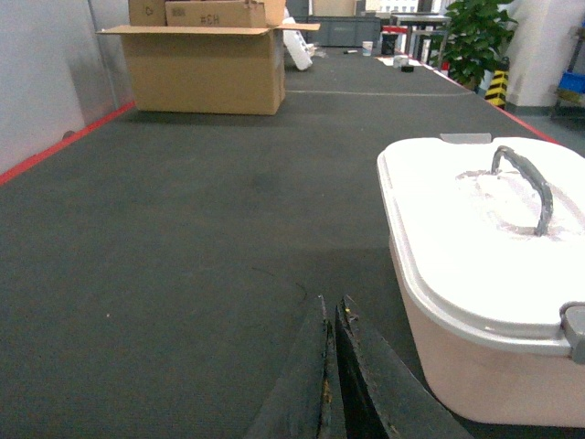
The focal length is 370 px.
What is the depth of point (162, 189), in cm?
72.5
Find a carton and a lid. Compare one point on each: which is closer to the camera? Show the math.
Carton: at (144, 13), depth: about 107.4 cm
Lid: at (500, 281), depth: about 25.1 cm
Comparison: 25.1 < 107.4
Answer: lid
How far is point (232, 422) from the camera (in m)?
0.33
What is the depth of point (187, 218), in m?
0.63
